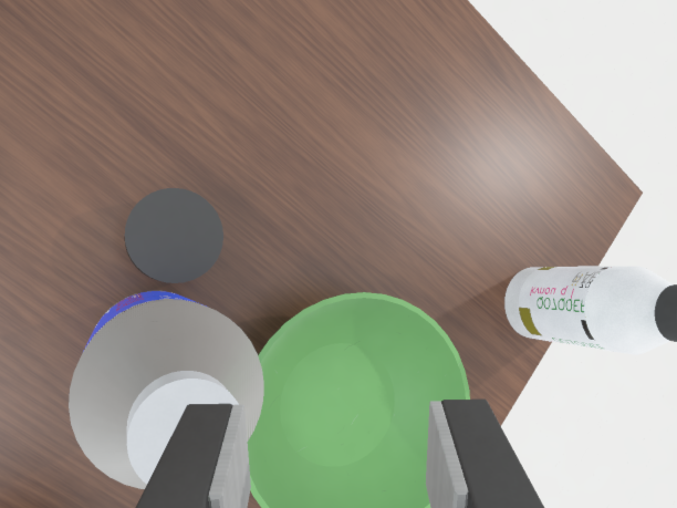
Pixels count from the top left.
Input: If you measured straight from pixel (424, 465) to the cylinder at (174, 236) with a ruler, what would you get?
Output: Measured in 3D, the distance from pixel (424, 465) to the cylinder at (174, 236) is 19.8 centimetres.
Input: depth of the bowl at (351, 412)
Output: The z-distance from the camera to the bowl at (351, 412) is 35.3 centimetres.
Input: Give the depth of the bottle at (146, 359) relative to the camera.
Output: Relative to the camera, the bottle at (146, 359) sits at a depth of 17.5 centimetres.
